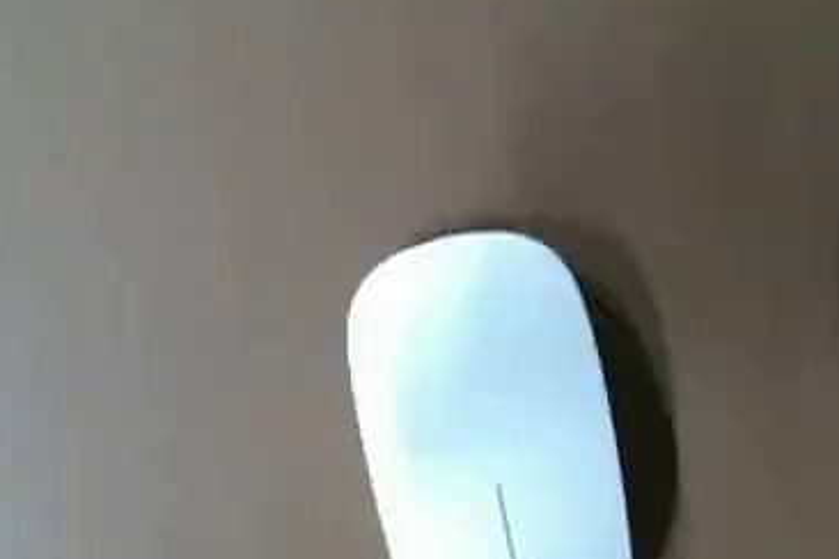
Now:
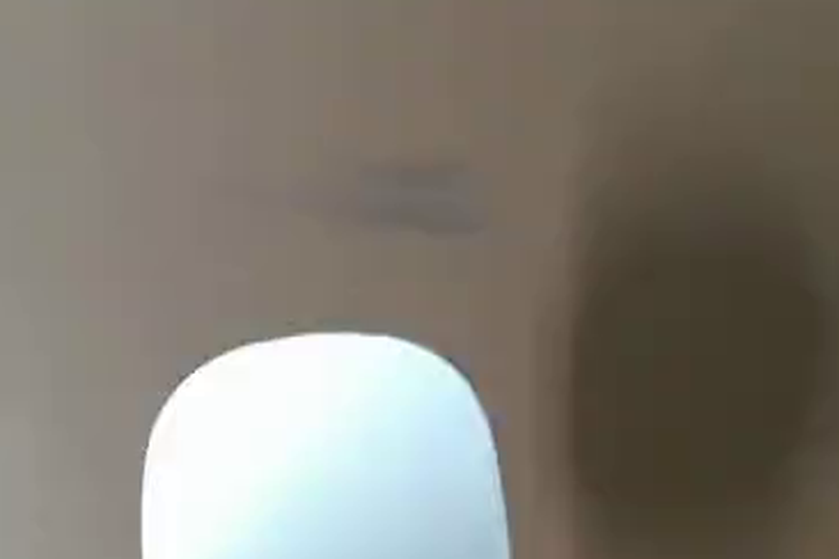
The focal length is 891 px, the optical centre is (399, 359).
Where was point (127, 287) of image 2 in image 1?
out of view
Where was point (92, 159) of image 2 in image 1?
out of view
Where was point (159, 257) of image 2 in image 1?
out of view
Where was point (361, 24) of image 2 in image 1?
out of view
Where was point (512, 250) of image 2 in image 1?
out of view
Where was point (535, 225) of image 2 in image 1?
out of view
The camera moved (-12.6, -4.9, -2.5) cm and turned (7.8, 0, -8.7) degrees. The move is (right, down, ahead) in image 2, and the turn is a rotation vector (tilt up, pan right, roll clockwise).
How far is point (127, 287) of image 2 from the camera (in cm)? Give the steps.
Match in image 1: out of view, so can't triangulate
Estimated depth ≈ 25.0 cm
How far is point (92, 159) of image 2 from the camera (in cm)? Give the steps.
Match in image 1: out of view, so can't triangulate
Estimated depth ≈ 24.9 cm
